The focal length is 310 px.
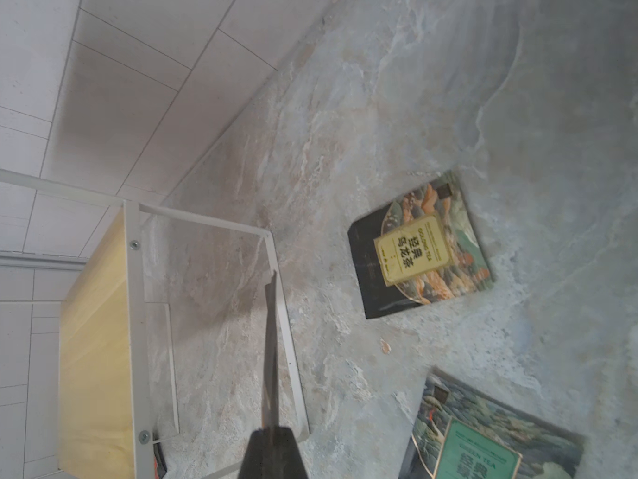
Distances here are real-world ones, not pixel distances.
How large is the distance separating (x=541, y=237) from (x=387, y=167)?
117 mm

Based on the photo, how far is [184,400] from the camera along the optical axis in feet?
1.49

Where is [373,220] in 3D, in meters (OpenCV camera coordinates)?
(0.043, -0.014, 0.275)

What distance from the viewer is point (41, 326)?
0.68 m

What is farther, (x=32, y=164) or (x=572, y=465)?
(x=32, y=164)

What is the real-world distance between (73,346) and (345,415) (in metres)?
0.31

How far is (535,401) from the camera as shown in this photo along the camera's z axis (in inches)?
7.66

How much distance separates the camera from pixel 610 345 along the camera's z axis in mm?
180

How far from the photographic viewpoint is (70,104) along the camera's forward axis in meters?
0.37

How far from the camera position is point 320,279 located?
0.31m

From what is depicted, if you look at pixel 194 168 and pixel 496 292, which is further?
pixel 194 168

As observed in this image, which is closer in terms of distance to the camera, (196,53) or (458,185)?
(458,185)

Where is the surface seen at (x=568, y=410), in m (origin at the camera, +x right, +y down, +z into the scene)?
(0.132, 0.087, 0.185)

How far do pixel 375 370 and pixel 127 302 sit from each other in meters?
0.20

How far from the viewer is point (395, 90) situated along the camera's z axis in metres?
0.28

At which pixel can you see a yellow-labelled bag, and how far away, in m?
(421,249), 0.247 m

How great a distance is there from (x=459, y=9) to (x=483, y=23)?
0.97 inches

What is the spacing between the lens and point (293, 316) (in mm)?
324
